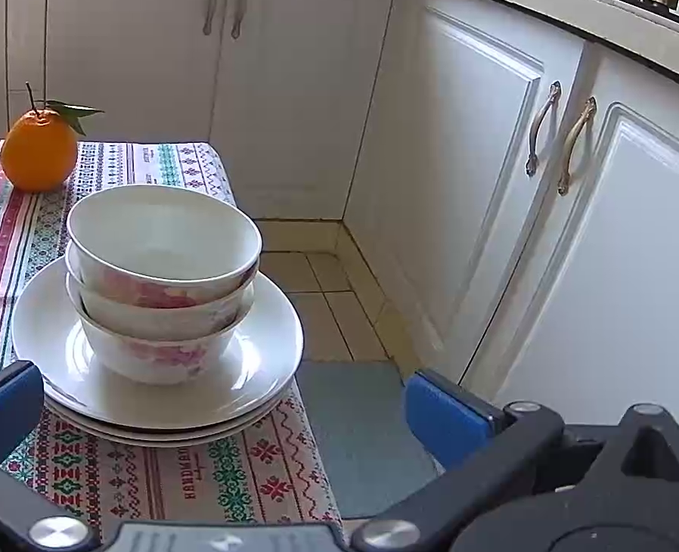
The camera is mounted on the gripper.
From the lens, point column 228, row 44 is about 112.6 centimetres away.
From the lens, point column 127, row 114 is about 114.4 centimetres away.
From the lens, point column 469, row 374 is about 97.8 centimetres away.
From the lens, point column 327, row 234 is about 150.6 centimetres away.
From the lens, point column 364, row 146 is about 136.2 centimetres away.
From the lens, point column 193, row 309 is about 27.5 centimetres away.
